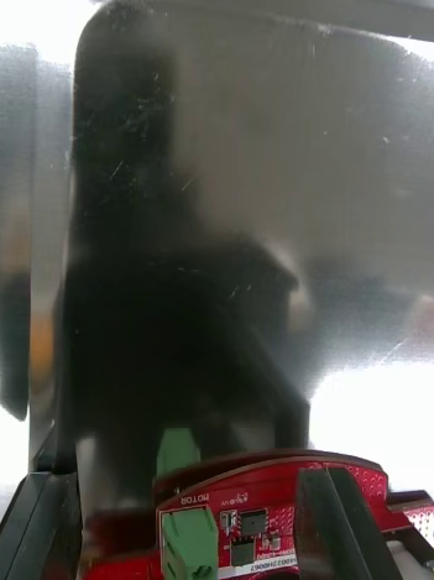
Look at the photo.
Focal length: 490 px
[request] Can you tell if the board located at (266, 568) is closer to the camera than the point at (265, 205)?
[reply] No
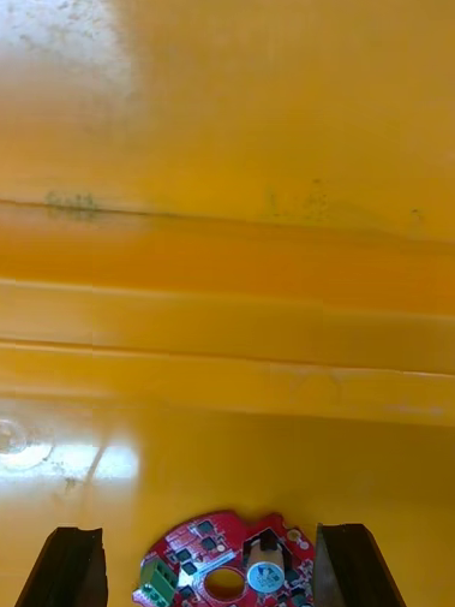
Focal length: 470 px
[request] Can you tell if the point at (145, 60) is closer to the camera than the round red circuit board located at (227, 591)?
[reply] Yes
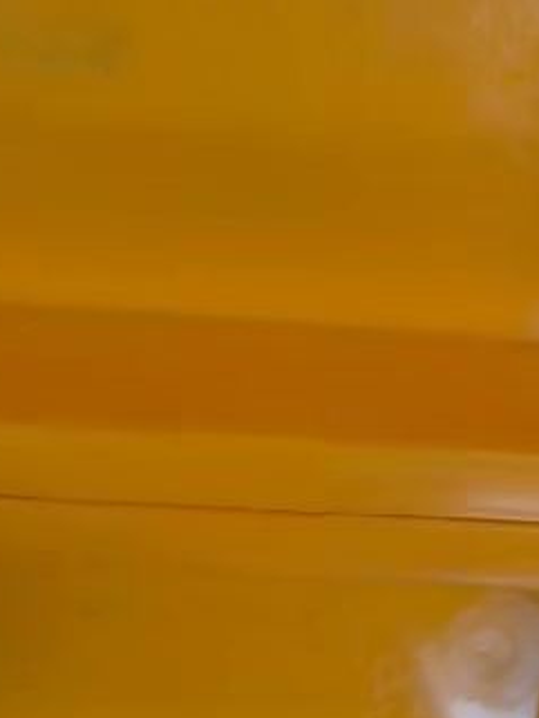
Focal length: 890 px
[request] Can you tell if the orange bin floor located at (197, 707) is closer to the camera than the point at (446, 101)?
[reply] No
